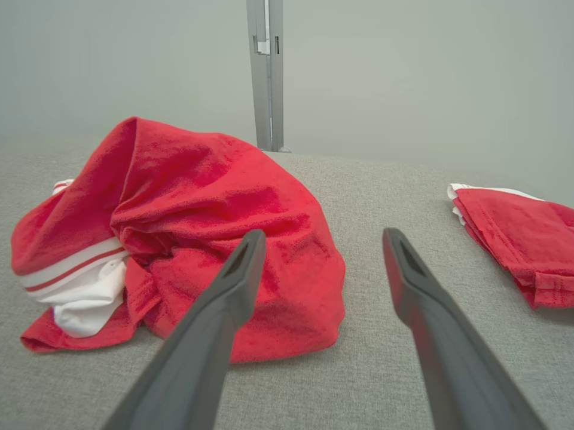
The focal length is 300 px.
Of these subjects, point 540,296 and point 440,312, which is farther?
point 540,296

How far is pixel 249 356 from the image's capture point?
178 millimetres

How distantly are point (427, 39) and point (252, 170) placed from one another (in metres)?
0.573

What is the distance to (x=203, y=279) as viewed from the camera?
192 mm

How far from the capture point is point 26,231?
0.189m

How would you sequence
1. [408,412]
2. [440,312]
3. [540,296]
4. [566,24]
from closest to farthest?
[440,312], [408,412], [540,296], [566,24]

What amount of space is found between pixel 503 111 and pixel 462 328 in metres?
0.739

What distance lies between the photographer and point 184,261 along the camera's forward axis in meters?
0.198

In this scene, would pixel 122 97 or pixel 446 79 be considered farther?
pixel 122 97

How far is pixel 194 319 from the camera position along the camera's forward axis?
0.075 metres

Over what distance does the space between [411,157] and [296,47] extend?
366 mm

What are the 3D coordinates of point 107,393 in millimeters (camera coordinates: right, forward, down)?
(-105, 176, 104)

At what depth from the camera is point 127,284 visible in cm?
20.4

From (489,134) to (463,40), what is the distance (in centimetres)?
21.8

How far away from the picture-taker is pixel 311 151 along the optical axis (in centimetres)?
73.9

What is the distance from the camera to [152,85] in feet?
2.330

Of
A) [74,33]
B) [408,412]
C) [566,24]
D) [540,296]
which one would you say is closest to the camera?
[408,412]

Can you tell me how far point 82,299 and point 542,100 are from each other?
0.835m

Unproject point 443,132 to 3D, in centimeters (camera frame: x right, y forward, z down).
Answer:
(36.5, 65.1, -19.3)

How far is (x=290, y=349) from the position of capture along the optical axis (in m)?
0.180

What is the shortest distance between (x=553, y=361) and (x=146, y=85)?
84.3 centimetres

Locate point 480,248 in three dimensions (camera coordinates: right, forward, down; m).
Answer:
(0.192, 0.275, 0.034)
